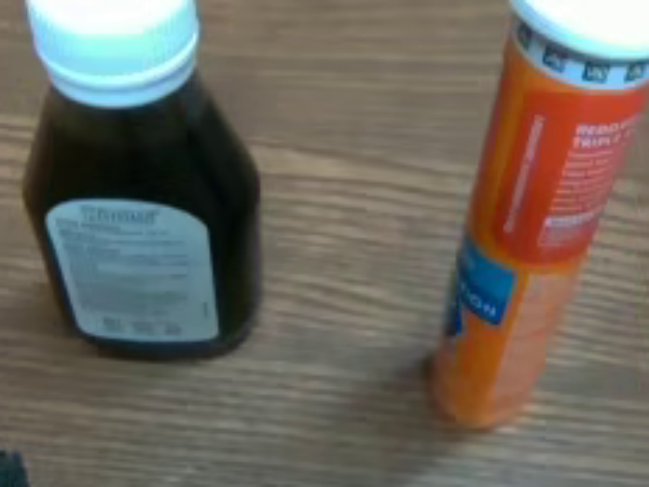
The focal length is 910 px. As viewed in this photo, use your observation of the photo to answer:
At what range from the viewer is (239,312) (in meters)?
0.239

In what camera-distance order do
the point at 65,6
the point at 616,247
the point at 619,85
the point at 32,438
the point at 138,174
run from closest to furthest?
the point at 619,85 → the point at 65,6 → the point at 138,174 → the point at 32,438 → the point at 616,247

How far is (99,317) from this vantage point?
0.769 ft

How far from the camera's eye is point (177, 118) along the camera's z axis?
0.188m

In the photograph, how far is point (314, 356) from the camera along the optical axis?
0.251 meters

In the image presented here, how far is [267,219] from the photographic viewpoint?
280 millimetres

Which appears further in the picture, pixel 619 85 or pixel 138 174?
pixel 138 174

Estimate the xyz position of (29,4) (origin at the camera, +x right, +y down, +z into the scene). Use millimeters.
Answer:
(-53, -44, 171)

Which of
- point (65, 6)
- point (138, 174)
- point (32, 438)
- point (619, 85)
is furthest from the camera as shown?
point (32, 438)

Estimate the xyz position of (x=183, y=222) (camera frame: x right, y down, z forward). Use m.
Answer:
(-0.030, -0.005, 0.203)

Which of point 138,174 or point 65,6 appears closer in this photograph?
point 65,6

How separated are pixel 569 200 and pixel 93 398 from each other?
137 mm

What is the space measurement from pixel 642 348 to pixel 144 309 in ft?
0.448

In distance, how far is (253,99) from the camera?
0.311m

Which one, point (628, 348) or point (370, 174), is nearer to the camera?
point (628, 348)

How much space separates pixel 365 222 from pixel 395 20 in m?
0.099

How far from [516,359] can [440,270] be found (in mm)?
62

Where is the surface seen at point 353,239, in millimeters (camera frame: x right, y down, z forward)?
(10, -2, 276)

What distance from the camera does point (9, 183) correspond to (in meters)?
0.285

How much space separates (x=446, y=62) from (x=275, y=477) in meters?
0.165

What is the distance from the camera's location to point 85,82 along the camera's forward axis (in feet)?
0.574

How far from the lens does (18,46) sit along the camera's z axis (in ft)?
1.061

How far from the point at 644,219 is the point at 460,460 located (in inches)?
4.14
